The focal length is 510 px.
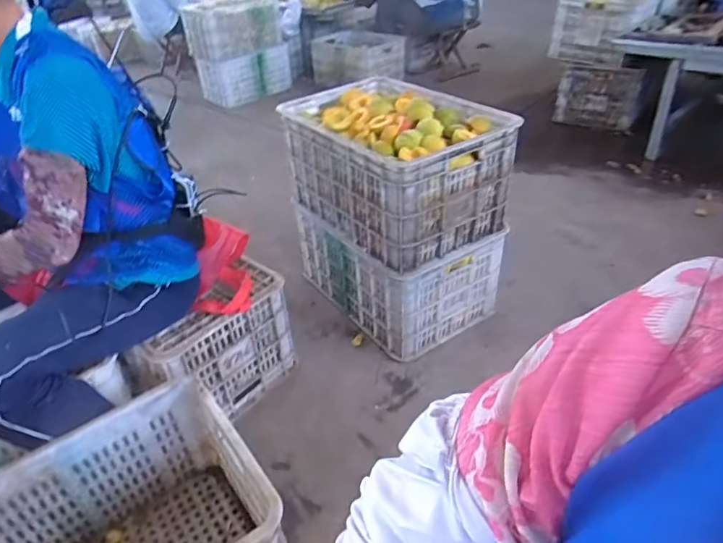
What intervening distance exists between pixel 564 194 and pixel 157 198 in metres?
1.304

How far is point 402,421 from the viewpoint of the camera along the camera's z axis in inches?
45.64

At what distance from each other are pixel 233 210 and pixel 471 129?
2.907 feet

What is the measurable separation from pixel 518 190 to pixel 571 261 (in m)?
0.345

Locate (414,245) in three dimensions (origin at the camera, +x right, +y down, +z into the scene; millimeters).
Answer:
(110, -55, 1084)

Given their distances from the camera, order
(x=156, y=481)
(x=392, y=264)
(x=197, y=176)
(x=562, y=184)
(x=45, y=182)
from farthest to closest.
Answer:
1. (x=197, y=176)
2. (x=562, y=184)
3. (x=392, y=264)
4. (x=156, y=481)
5. (x=45, y=182)

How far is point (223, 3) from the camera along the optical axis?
2.216 meters

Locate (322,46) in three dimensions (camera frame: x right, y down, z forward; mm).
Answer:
(-199, -1134, 2543)

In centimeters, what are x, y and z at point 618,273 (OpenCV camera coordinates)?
(69.7, 0.5, 144.9)

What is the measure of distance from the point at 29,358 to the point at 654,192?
69.59 inches

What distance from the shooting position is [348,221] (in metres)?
1.188

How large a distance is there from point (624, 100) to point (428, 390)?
4.598 ft

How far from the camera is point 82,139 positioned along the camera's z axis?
78.3 centimetres

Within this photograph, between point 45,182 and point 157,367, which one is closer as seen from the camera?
point 45,182

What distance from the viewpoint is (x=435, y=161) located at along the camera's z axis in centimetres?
98.0

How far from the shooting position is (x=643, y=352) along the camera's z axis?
0.205m

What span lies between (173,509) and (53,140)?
0.714 m

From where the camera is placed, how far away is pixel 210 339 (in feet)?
3.360

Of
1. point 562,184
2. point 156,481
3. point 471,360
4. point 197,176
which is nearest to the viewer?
point 156,481

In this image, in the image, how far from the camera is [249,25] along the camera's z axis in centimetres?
228.6

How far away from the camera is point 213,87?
255.0 cm

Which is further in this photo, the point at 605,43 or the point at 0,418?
the point at 605,43

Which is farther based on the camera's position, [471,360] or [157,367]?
[471,360]
